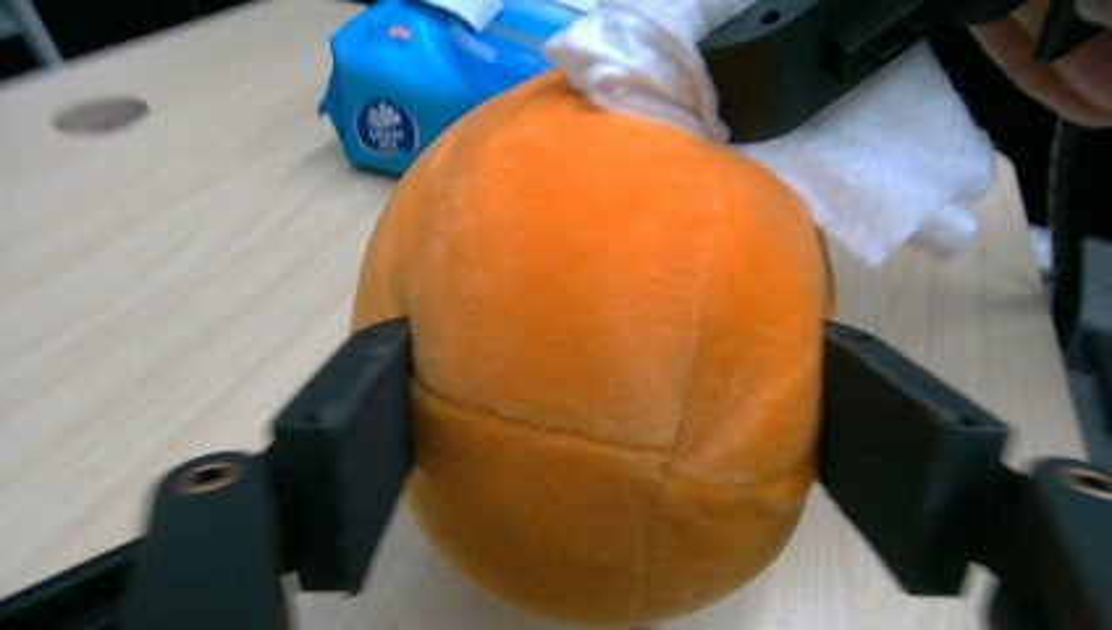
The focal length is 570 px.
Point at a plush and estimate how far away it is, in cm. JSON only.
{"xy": [596, 261], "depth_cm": 7.4}
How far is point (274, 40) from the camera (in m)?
0.437
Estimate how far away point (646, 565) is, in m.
0.078
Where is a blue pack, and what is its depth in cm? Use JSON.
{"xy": [418, 69], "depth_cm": 26.4}
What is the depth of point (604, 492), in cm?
7.5
